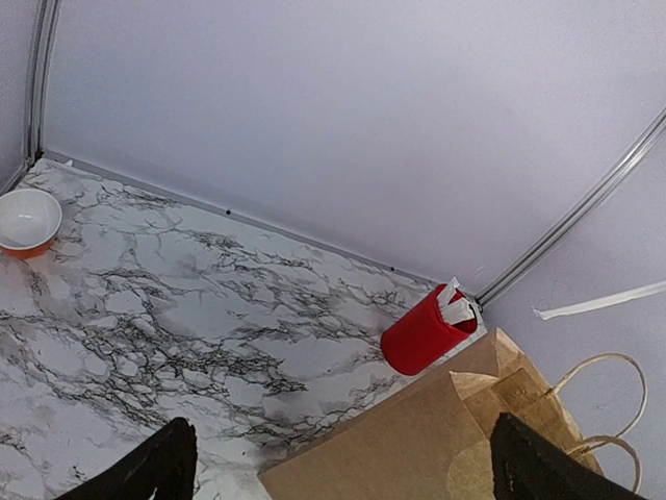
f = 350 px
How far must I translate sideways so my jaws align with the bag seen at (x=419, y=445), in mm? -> right 54
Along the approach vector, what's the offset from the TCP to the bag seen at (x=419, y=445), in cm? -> 7.9
